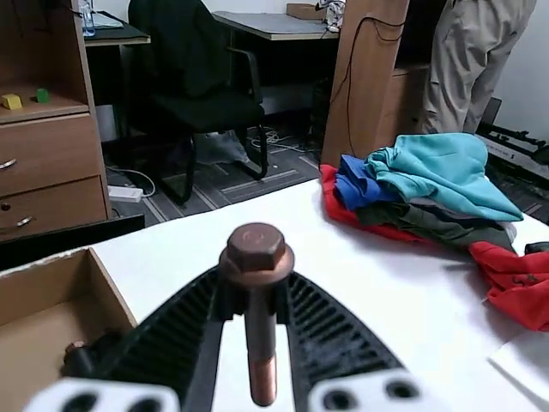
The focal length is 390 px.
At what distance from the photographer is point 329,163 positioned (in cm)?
229.9

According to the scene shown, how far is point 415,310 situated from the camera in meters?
0.395

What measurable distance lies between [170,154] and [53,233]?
46.82 inches

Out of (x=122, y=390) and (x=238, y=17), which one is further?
(x=238, y=17)

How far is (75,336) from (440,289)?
362 millimetres

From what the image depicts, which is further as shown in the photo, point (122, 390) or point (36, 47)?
point (36, 47)

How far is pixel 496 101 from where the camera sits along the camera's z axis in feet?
7.849

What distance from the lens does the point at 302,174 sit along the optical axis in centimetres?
216.4

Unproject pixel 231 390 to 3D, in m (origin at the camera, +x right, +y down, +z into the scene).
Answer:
(-0.035, 0.146, 0.308)

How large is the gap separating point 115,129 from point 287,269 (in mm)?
2024

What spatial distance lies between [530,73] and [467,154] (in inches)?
87.00

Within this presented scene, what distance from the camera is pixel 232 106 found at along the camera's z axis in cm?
180.7

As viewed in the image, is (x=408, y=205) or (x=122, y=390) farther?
(x=408, y=205)

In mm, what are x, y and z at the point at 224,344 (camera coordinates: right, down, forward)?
(-45, 123, 343)

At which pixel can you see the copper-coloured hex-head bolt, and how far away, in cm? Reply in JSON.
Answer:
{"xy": [260, 343], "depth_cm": 14.2}

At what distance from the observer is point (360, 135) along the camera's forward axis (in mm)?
2034

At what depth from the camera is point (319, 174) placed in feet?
7.149

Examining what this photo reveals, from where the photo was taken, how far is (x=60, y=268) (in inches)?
13.42
